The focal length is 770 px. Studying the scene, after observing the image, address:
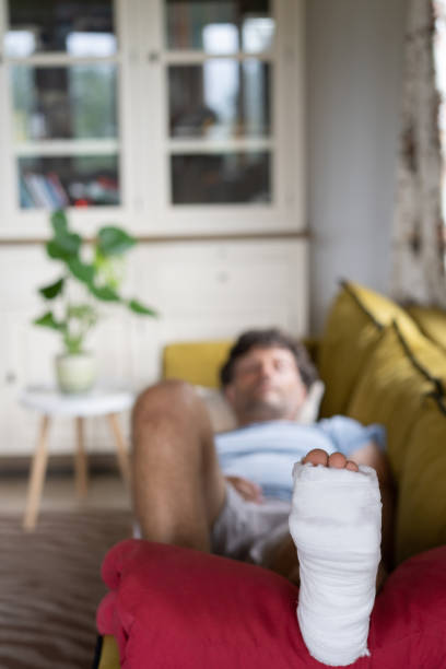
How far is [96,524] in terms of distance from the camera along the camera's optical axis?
262cm

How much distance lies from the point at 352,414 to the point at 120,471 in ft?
5.35

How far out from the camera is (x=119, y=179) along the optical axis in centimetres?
317

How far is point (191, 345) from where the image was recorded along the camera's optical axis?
2662 mm

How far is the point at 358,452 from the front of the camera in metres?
1.53

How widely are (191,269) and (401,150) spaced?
41.6 inches

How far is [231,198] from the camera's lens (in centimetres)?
322

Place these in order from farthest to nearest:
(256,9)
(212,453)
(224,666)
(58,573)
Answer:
(256,9) → (58,573) → (212,453) → (224,666)

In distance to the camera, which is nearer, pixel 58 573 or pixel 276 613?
pixel 276 613

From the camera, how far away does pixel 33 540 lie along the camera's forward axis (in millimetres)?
2471

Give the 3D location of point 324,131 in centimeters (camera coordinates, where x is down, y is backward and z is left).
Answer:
(-90, -340, -45)

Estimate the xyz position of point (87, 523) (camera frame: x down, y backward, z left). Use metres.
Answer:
(0.65, -2.63, 0.46)

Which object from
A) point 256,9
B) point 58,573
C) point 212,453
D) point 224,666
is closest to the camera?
point 224,666

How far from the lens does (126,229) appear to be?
3148 millimetres

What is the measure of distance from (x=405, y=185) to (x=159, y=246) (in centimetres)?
110

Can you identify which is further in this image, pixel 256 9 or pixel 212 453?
pixel 256 9

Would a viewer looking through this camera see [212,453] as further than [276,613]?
Yes

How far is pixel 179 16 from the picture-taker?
10.1 feet

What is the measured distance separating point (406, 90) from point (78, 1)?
4.85 ft

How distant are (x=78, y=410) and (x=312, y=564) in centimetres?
183

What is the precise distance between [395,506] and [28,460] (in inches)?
84.1

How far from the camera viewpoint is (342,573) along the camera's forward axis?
28.1 inches

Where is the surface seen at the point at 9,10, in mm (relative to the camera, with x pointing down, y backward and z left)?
(-1297, -3072, 855)
